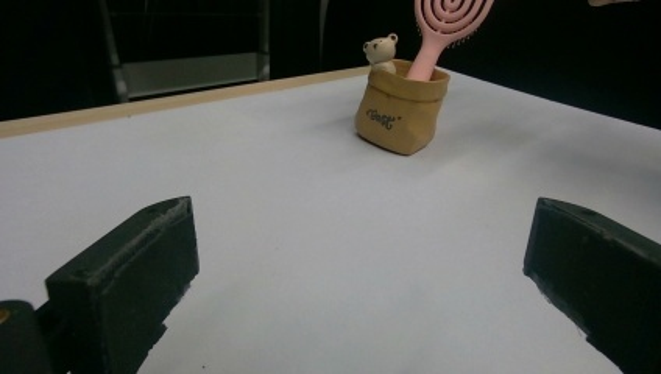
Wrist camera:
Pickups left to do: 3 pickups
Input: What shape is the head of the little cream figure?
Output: It is a rounded bear-like head with two small round ears.
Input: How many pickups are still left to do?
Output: There are 3 pickups left to do.
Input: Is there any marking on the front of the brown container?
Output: Yes, it has dark, script-like lettering on its front.
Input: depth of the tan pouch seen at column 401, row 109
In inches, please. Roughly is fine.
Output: roughly 13 in
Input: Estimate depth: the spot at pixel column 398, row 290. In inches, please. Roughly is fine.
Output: roughly 8 in
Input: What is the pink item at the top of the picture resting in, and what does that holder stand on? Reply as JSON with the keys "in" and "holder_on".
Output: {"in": "tan holder", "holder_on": "white table"}
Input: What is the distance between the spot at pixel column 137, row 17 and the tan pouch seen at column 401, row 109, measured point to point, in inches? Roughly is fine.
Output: roughly 61 in
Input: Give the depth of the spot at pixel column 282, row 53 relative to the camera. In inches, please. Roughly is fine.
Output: roughly 77 in
